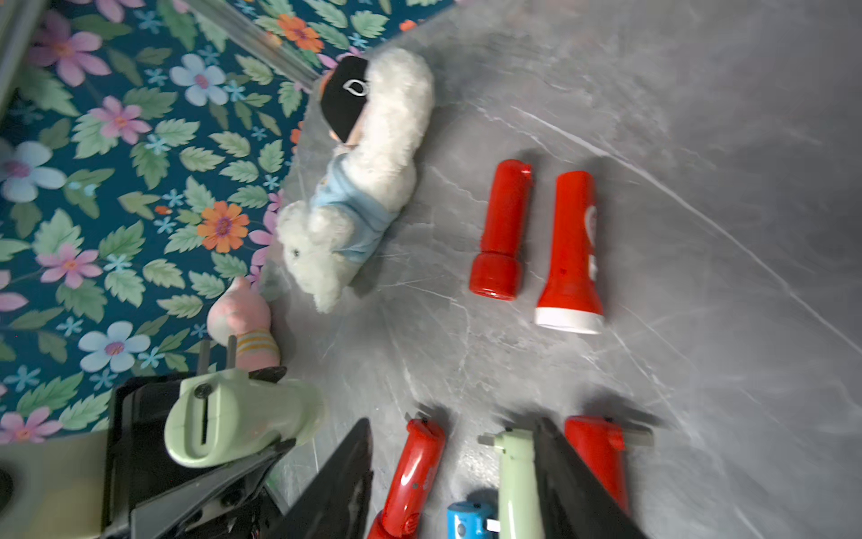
**What is the up/down distance the TCP must travel in the tool frame to align with the plush toy at column 375, row 102? (Unit: m)**
0.087 m up

**Along the line the hand is pointing, how far ahead of the fingertips does the plush toy at column 375, row 102 lie? (Unit: m)**
About 0.261 m

**Tool tip moves 0.2 m along its heading. Still short of the red flashlight at column 570, row 309 afterwards? (Y/N)**
N

**How far left or right of the fingertips is the plush toy at column 375, row 102? (Unit: m)**
0.070 m to the left

**side-to-side offset of the red flashlight at column 570, row 309 from fingertips
(Unit: m)**
0.084 m to the right

